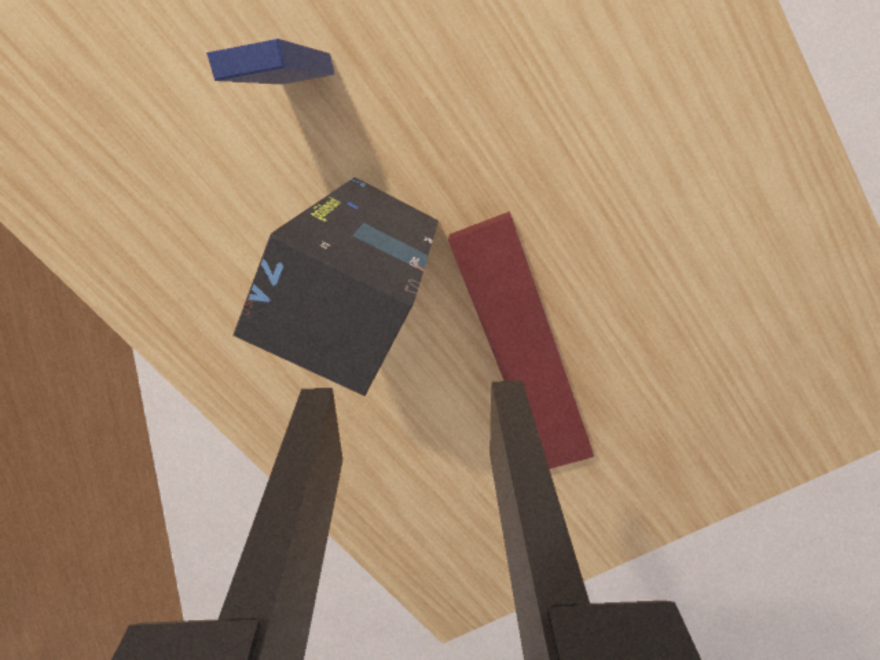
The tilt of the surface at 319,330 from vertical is 90°.
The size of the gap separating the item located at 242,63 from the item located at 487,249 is 9.3 centimeters.
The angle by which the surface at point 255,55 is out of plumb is 90°.
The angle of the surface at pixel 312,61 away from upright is 0°.
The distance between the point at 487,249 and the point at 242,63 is 13.4 centimeters.
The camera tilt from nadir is 24°.
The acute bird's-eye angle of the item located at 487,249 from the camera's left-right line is 68°.
